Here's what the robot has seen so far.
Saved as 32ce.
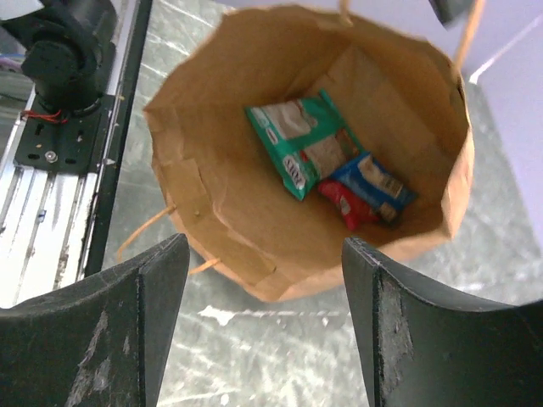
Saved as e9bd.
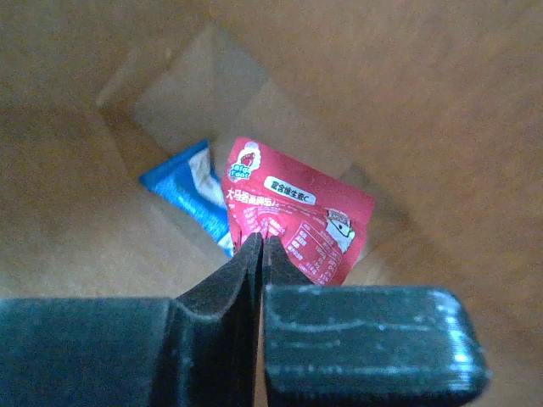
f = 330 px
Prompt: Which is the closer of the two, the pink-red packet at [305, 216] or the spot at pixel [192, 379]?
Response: spot at pixel [192, 379]

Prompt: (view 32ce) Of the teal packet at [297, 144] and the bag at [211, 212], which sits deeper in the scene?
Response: teal packet

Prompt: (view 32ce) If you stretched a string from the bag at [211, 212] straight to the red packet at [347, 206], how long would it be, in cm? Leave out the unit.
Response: 18.8

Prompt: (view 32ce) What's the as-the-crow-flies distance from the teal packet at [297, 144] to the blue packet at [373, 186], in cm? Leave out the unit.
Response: 12.1

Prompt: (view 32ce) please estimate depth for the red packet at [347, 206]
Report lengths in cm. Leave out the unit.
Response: 44.3

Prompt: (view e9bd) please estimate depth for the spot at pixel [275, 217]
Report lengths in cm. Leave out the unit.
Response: 16.2

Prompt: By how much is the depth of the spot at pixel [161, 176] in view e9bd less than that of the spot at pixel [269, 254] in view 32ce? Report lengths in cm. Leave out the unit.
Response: 4.6

